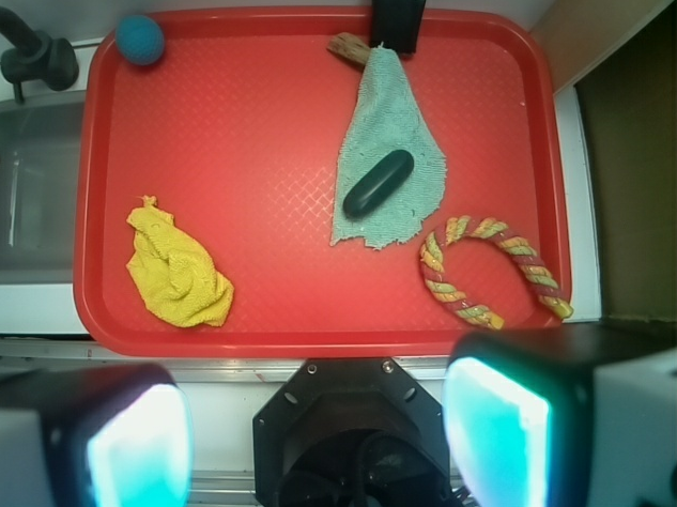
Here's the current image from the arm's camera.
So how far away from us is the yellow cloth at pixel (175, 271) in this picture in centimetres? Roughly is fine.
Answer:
25
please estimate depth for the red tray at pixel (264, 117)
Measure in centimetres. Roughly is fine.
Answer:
30
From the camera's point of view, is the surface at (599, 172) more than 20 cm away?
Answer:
yep
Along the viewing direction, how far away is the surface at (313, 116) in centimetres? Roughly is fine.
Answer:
31
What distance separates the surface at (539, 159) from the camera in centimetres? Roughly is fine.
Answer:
32
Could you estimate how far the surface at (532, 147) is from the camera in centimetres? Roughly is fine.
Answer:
32
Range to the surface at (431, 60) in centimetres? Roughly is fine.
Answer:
32
